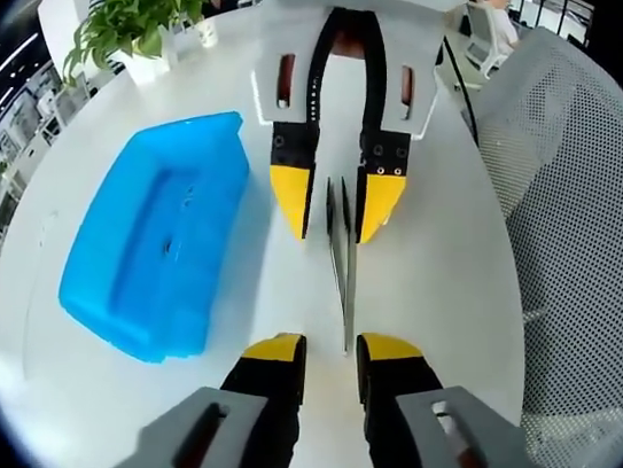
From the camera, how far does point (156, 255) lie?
162mm

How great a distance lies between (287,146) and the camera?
0.368 feet

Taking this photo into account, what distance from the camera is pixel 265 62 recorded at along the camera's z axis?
9.0 centimetres

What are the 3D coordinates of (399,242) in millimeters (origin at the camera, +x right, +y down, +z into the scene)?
(58, 6, 151)

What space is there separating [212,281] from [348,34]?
16.1 cm

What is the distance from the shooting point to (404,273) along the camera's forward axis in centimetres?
14.1

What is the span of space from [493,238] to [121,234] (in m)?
0.303

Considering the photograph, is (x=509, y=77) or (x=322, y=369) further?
(x=509, y=77)

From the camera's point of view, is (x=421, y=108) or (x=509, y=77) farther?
(x=509, y=77)

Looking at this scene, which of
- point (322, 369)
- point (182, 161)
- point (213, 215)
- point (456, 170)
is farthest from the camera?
point (182, 161)

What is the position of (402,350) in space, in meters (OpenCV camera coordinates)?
(0.035, 0.047, 0.084)

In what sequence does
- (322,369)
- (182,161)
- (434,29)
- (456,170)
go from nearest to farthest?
(434,29), (322,369), (456,170), (182,161)

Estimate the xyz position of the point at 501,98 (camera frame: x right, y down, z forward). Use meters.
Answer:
(0.203, -0.146, 0.169)

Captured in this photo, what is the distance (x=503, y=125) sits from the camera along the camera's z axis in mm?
176

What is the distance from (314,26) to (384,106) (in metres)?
0.050

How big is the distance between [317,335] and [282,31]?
6.16 inches

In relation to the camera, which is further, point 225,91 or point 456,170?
point 225,91

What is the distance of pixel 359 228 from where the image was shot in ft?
0.432

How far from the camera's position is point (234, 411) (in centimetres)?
5.0

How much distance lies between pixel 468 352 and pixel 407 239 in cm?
8.6

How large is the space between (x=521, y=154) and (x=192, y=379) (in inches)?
12.92

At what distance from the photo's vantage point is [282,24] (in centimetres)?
7.8

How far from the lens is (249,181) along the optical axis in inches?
7.43
